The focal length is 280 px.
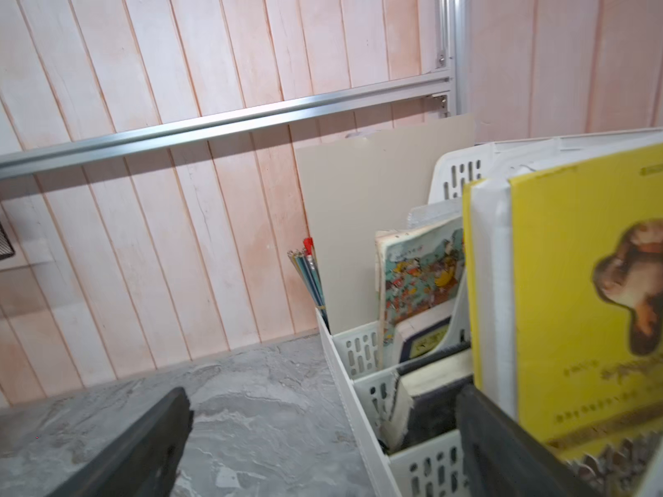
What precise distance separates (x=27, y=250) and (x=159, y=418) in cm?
64.8

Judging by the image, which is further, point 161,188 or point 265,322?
point 265,322

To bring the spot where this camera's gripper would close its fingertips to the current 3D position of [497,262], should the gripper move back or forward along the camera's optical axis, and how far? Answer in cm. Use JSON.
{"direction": "forward", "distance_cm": 6.3}

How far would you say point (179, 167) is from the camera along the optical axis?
1.595 feet

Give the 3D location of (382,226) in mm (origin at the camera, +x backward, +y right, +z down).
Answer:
(-360, 65, -27)

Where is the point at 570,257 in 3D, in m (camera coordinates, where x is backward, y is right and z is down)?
(-0.156, 0.132, 0.005)

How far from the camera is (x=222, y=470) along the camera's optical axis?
1.076ft

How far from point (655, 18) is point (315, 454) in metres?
0.512

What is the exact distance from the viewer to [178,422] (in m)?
0.087

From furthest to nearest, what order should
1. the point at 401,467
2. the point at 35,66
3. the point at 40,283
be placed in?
the point at 40,283 → the point at 35,66 → the point at 401,467

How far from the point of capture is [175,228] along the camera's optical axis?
50.9 centimetres

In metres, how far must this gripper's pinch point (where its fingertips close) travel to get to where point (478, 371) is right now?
0.145

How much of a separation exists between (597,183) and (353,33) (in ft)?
1.450

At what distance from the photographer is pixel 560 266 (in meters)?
0.157

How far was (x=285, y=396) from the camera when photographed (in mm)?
412

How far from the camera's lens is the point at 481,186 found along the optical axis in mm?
162

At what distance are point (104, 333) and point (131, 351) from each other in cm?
5.9

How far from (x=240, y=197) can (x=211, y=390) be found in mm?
312

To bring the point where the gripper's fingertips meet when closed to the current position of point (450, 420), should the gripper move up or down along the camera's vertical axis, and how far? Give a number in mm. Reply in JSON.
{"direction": "down", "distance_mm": 87}

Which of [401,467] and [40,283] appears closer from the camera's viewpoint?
[401,467]

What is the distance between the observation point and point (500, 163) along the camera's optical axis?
347 millimetres

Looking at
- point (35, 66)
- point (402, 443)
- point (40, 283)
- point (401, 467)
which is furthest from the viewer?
point (40, 283)

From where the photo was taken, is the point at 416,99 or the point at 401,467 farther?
the point at 416,99

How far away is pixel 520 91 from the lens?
38.5 cm

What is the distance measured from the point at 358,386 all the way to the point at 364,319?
96mm

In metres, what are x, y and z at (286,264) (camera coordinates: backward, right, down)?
(-0.544, -0.090, 0.028)

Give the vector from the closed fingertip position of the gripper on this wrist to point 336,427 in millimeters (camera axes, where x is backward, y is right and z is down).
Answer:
(-257, 7, 161)
